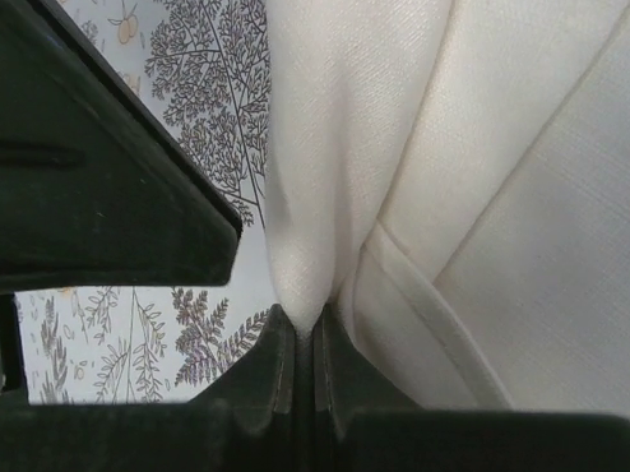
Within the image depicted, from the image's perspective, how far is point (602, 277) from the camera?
0.364ft

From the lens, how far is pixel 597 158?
0.362ft

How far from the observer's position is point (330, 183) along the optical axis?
0.125m

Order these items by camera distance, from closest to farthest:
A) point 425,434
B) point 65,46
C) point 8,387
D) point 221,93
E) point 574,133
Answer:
1. point 425,434
2. point 65,46
3. point 574,133
4. point 221,93
5. point 8,387

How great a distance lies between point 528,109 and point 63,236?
0.339ft

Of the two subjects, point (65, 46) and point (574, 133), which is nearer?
point (65, 46)

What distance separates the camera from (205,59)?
0.193m

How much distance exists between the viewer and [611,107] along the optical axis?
10.8 centimetres

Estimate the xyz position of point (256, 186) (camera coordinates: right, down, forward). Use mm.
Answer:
(-20, -17, 175)

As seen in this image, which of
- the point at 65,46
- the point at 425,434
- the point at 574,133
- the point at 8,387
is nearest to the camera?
the point at 425,434

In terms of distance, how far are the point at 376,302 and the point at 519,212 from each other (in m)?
0.044

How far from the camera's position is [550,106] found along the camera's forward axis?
115 millimetres

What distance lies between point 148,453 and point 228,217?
74 millimetres

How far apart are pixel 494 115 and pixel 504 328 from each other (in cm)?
5.2

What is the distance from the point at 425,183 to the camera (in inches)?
5.21

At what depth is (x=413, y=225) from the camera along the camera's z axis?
0.135 m

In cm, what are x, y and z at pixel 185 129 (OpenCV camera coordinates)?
(-5.1, -4.2, 20.0)

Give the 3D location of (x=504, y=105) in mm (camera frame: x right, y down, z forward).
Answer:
(45, -31, 121)

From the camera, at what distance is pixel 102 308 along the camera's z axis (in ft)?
0.776

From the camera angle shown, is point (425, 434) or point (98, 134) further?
point (98, 134)

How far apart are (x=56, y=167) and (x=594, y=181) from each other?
0.109 meters

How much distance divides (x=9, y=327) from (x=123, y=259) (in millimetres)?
263
